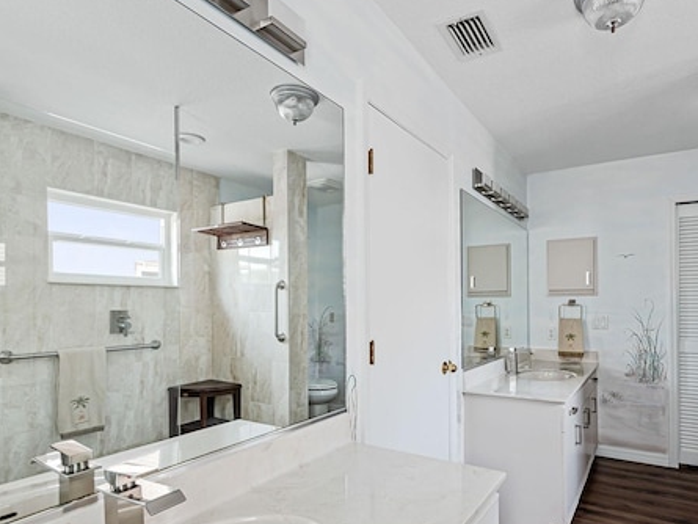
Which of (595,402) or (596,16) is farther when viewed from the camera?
(595,402)

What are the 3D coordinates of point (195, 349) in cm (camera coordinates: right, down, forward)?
(-37, 22, 116)

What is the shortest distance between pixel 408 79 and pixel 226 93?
1066 millimetres

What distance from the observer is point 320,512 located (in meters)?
1.02

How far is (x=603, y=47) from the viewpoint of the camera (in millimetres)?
2041

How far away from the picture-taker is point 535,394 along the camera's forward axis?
2.52 m

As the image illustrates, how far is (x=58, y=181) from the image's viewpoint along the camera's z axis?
919mm

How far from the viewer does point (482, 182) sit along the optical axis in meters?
2.78

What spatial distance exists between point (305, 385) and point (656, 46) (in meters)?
2.11

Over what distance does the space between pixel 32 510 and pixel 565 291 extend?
152 inches

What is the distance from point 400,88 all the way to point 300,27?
75 cm

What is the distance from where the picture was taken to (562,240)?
3886 millimetres

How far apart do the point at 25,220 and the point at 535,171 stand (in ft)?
12.8

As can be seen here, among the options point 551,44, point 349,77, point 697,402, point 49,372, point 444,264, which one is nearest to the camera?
point 49,372

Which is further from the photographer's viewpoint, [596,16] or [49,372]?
[596,16]

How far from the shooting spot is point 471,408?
8.51 feet

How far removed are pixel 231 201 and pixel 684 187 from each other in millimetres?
3659

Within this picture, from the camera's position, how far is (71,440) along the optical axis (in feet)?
2.94

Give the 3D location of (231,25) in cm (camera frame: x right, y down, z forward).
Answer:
(-30, -61, 126)

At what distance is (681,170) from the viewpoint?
135 inches

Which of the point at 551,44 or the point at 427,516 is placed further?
the point at 551,44

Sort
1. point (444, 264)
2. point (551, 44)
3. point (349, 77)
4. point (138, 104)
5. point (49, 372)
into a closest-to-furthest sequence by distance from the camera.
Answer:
point (49, 372)
point (138, 104)
point (349, 77)
point (551, 44)
point (444, 264)

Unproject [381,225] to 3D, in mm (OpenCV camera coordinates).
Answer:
(137, -142, 1833)
